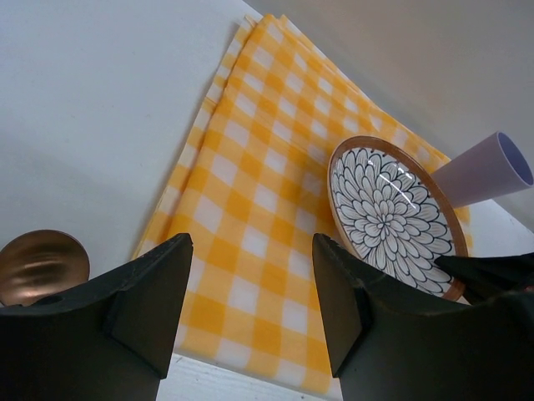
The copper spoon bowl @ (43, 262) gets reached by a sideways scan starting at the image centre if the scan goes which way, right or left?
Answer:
left
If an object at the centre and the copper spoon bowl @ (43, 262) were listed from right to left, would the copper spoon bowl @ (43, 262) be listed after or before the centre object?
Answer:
after
